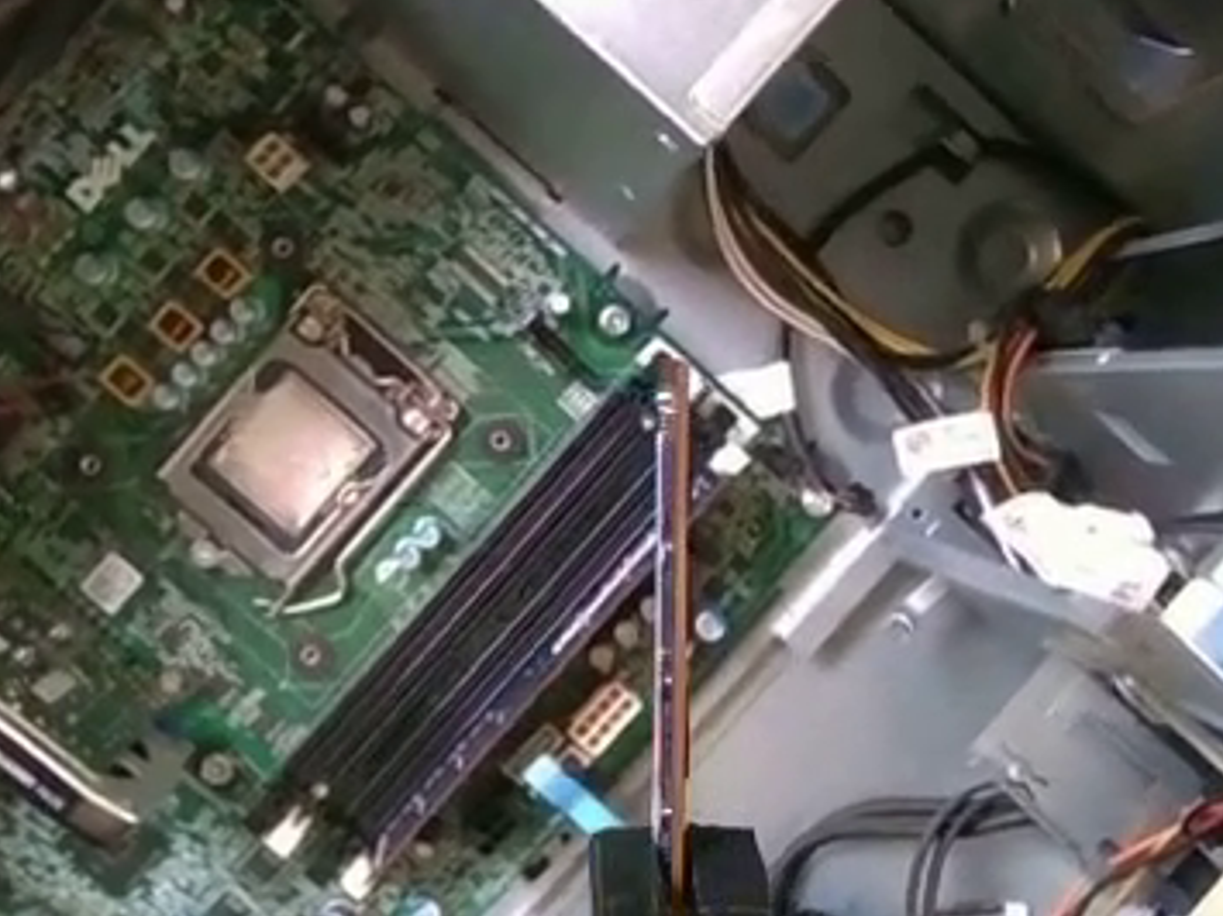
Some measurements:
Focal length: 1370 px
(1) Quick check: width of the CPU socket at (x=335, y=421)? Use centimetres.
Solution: 6.7 centimetres.
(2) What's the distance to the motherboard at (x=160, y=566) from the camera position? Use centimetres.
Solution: 35.4 centimetres.
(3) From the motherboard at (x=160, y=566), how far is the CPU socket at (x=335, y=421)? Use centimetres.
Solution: 6.0 centimetres.
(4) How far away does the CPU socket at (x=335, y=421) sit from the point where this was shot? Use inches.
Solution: 13.8 inches.
